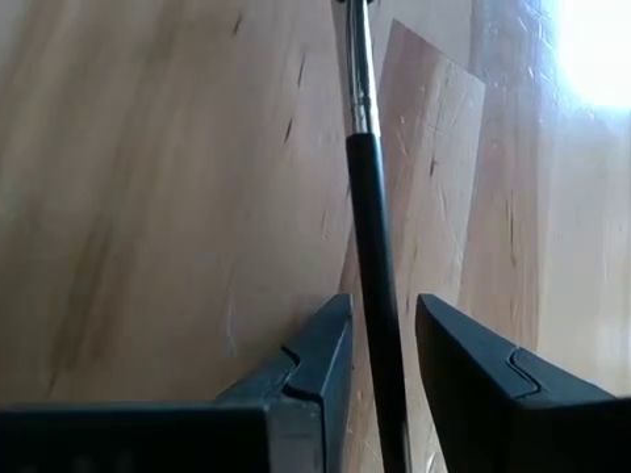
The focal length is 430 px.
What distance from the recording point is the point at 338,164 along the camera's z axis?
10.3 centimetres

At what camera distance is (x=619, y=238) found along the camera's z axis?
0.169 meters

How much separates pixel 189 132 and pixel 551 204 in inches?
4.92

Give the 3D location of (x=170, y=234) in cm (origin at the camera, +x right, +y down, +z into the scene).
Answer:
(-2.7, 0.0, 8.3)

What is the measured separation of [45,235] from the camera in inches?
2.90

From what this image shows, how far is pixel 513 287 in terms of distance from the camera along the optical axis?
0.132 metres

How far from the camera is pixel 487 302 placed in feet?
0.410

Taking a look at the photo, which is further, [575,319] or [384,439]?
[575,319]

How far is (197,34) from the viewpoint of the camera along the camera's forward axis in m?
0.089

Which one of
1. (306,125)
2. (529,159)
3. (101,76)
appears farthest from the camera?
(529,159)

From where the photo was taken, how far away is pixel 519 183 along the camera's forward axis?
0.138 metres

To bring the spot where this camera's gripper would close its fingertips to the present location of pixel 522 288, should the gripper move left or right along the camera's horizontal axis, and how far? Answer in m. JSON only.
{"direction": "right", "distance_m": 0.049}

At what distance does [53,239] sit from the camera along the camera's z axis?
0.243 feet

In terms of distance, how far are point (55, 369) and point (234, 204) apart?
4.2 cm

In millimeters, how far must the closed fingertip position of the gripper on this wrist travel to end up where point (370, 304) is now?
23

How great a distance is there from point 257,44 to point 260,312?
5.9cm

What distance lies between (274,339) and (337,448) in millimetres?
25

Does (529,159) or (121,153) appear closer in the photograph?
(121,153)

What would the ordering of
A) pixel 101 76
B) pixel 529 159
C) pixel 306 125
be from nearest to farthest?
pixel 101 76 < pixel 306 125 < pixel 529 159

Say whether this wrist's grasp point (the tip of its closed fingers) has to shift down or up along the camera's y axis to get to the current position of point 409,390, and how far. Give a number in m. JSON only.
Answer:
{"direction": "down", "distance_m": 0.021}

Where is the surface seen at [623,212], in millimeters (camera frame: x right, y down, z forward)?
(133, -11, 173)

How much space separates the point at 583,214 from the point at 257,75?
0.134m

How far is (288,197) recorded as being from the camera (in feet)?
0.315

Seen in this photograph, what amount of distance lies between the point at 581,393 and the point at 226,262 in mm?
66

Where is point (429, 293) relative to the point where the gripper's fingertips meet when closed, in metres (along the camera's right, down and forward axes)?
(0.012, -0.003, 0.006)

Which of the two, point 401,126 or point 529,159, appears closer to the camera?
point 401,126

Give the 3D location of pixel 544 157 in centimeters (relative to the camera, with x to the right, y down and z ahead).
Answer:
(8.3, -2.9, 14.7)
